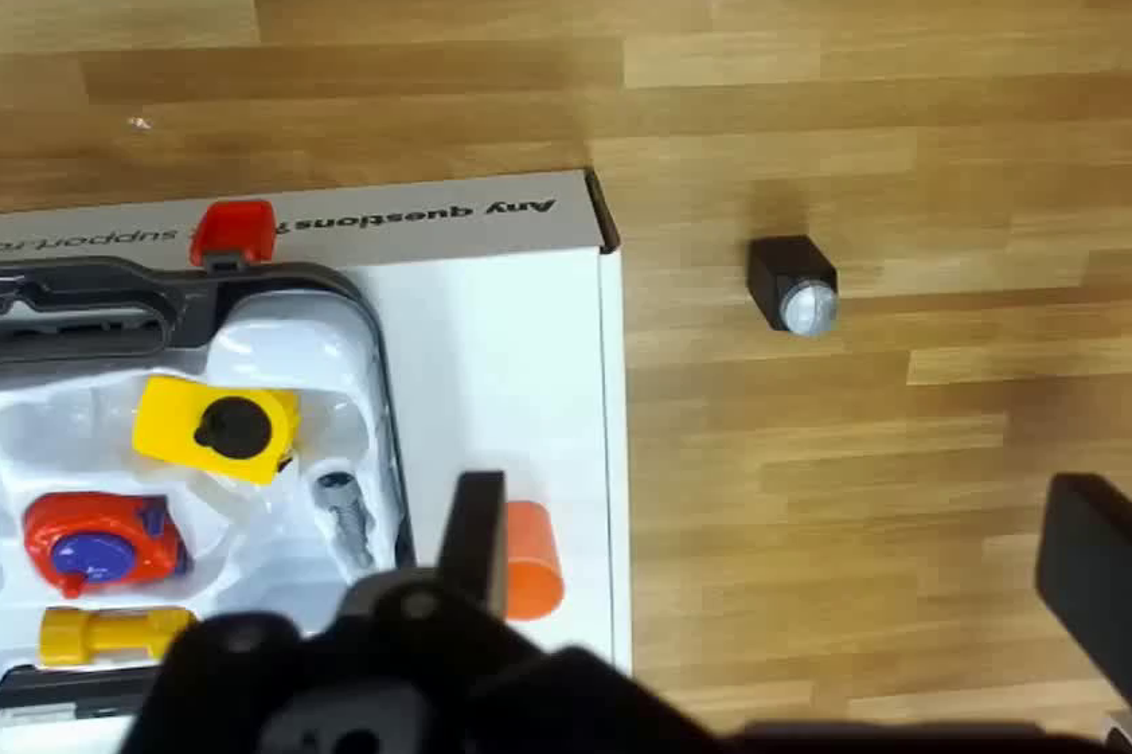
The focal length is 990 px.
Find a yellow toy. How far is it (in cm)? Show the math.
Position in the image: (221, 429)
Endpoints: (139, 407), (293, 442)
Size in the image = √((293 - 139)² + (442 - 407)²) = 158 px
Physical size ≈ 6.3 cm
Distance = focal length × physical size / size in the image = 990 × 6.3 / 158 = 39.5 cm
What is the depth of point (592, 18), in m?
0.50
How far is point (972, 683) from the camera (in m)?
0.81
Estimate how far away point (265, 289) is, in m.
0.40
